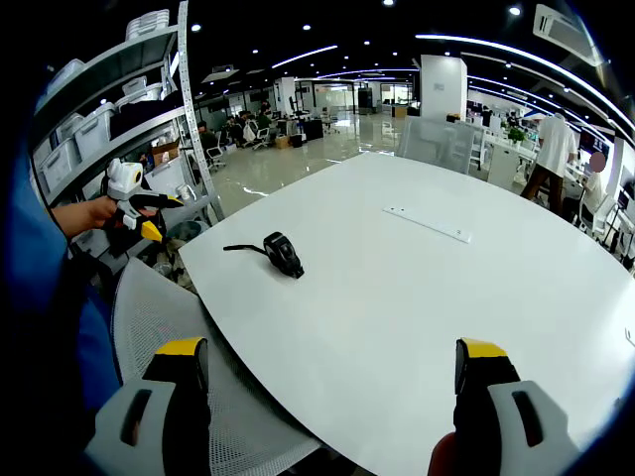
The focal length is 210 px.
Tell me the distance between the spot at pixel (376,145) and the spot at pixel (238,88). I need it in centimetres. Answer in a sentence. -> The estimated distance from the spot at pixel (238,88) to the spot at pixel (376,145) is 466 cm.
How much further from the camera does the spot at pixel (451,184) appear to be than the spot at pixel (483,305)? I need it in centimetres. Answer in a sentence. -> From the camera, the spot at pixel (451,184) is more distant than the spot at pixel (483,305) by 43 cm.
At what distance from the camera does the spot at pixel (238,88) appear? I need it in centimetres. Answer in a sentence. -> The spot at pixel (238,88) appears at a camera distance of 477 cm.
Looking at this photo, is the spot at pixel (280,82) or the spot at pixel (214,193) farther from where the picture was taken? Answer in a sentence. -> Between the spot at pixel (280,82) and the spot at pixel (214,193), the more distant from the lens is the spot at pixel (280,82).
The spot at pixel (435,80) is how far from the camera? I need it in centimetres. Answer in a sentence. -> The picture puts the spot at pixel (435,80) at a depth of 340 cm.
